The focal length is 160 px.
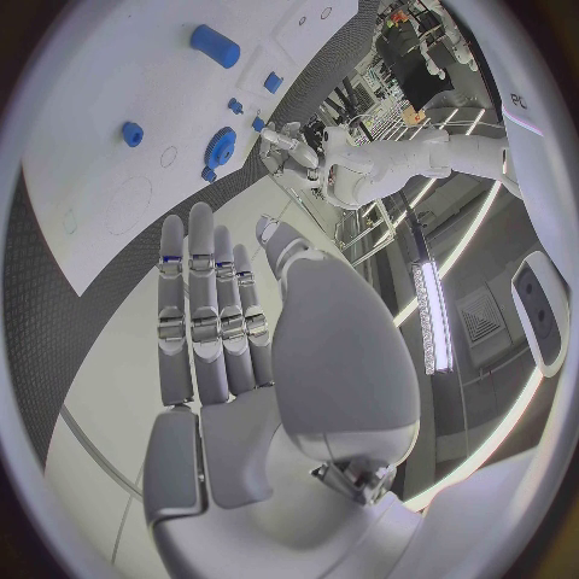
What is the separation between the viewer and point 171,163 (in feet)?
0.506

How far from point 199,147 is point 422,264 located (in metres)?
0.827

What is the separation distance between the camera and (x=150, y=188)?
14.6cm

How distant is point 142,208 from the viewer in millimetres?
155

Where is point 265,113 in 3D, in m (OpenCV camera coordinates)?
(-0.038, -0.295, 0.265)

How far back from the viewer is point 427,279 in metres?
0.540

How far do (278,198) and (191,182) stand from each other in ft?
3.978

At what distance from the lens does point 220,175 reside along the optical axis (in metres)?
0.316

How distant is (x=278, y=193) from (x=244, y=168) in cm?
99.3

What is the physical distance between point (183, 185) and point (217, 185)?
14.4 centimetres

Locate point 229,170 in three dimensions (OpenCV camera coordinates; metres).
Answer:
(-0.131, -0.230, 0.340)

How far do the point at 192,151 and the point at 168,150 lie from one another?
0.049 m

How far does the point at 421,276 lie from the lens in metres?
0.562

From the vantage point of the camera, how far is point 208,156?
8.04 inches

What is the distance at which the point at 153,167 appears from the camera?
0.423ft

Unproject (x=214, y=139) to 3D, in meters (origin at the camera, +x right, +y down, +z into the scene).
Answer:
(-0.105, -0.181, 0.192)

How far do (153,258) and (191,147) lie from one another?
0.208 m

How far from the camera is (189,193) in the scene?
252 mm
